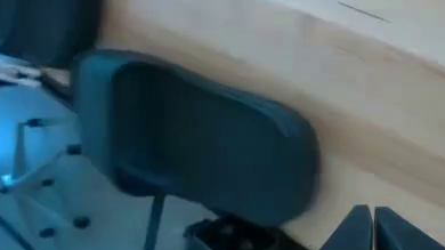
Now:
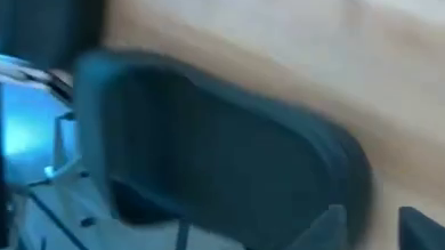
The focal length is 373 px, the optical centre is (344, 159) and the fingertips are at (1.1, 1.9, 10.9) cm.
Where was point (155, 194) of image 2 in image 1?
[149, 174]
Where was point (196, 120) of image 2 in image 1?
[181, 106]
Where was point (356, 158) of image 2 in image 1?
[310, 137]
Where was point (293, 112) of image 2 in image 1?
[260, 101]
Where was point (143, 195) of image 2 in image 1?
[138, 176]
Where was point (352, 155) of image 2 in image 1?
[307, 135]
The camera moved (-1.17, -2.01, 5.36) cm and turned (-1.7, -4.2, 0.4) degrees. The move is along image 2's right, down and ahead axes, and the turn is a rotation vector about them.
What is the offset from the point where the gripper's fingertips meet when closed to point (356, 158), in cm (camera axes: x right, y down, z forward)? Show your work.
Match in image 1: (310, 137)
Lens distortion: small
With the camera's turn undone = (310, 137) rotated by (1.7, 4.2, -0.4) degrees = (337, 126)
Shift in y = 126 - 158 = -32 px
Pixels from centre = 126 - 159 = -33 px
Depth = (focal length * move down - pixels from centre * move ahead) / shift = (373 * (-2.01) - (-33) * 5.36) / (-32) = (-749.73 - (-176.88)) / (-32) = -572.85 / (-32) = 17.9 cm
Right of the camera = (x - centre x) * depth / focal length = (356 - 344) * 17.9 / 373 = 0.6 cm
Down from the camera = (y - centre y) * depth / focal length = (158 - 159) * 17.9 / 373 = 0.0 cm
Offset = (right, down, depth) - fingertips = (0.6, 0.0, 17.9) - (1.1, 1.9, 10.9) = (-0.5, -1.9, 7.0) cm
Between the fingers? no
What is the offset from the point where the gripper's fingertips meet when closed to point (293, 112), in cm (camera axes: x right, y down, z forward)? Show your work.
Match in image 1: (260, 101)
Lens distortion: small
With the camera's turn undone = (260, 101) rotated by (1.7, 4.2, -0.4) degrees = (288, 91)
Shift in y = 91 - 112 = -21 px
Pixels from centre = 91 - 159 = -68 px
Depth = (focal length * move down - pixels from centre * move ahead) / shift = (373 * (-2.01) - (-68) * 5.36) / (-21) = (-749.73 - (-364.48)) / (-21) = -385.25 / (-21) = 18.3 cm
Right of the camera = (x - centre x) * depth / focal length = (293 - 344) * 18.3 / 373 = -2.5 cm
Down from the camera = (y - centre y) * depth / focal length = (112 - 159) * 18.3 / 373 = -2.3 cm
Offset = (right, down, depth) - fingertips = (-2.5, -2.3, 18.3) - (1.1, 1.9, 10.9) = (-3.6, -4.2, 7.4) cm
Between the fingers? no
